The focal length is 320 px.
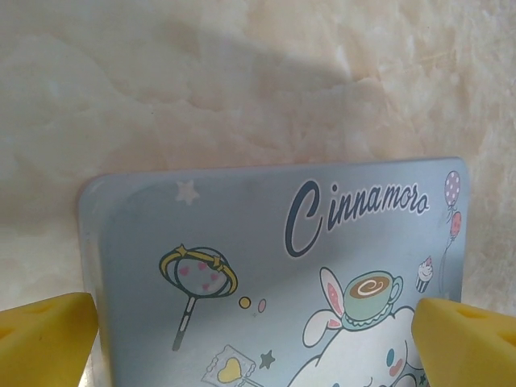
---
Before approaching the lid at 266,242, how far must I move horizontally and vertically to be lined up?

You'd go 0.003 m right and 0.021 m up.

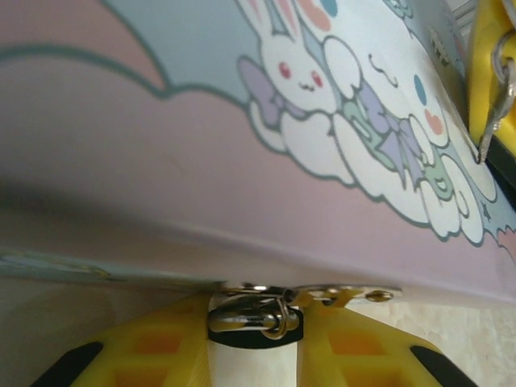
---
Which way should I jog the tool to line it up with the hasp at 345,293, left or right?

The hasp at 345,293? right.

